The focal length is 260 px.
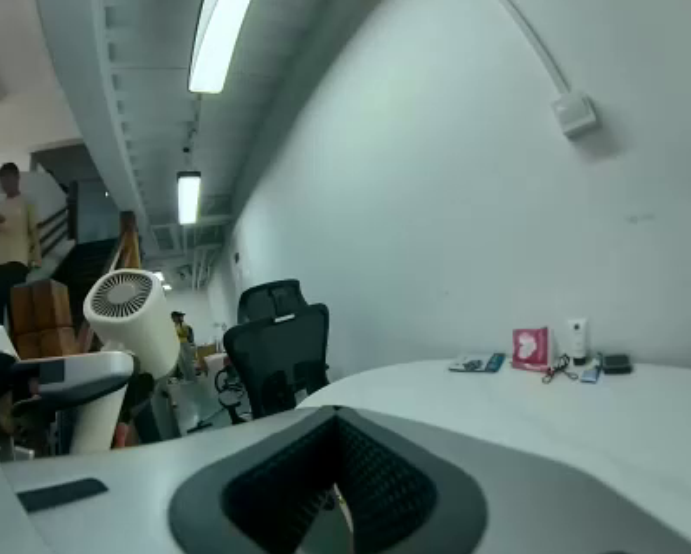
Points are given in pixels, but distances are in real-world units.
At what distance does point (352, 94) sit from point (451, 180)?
0.673m

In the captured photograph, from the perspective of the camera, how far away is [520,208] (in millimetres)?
613

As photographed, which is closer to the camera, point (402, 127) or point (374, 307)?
point (402, 127)

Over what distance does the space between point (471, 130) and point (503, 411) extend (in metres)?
0.738

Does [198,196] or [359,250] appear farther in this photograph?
[198,196]

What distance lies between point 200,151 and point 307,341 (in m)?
2.165

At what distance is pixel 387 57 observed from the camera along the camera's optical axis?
85.4cm

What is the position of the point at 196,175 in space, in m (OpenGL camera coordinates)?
(-1.311, 0.908, -2.044)

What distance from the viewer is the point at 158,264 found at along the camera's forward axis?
3.914m

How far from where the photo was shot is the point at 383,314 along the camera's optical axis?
114.9 cm

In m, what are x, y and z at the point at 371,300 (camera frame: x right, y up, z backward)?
(0.121, -0.108, -1.206)

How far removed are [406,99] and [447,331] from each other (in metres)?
0.842

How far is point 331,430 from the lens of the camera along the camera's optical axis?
0.313 feet

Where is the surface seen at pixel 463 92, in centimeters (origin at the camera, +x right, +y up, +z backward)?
(35.7, 55.5, -66.2)

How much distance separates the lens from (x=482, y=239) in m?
0.724

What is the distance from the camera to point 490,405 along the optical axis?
0.491m

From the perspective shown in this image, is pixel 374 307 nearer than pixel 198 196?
Yes

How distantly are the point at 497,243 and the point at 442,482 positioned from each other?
0.764 m

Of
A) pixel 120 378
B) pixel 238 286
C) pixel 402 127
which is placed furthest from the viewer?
pixel 238 286

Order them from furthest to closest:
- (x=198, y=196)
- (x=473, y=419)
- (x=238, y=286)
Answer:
1. (x=238, y=286)
2. (x=198, y=196)
3. (x=473, y=419)

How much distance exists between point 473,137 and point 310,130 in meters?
1.030

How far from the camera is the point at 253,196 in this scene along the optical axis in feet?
8.195

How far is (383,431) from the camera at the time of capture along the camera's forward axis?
0.281 ft
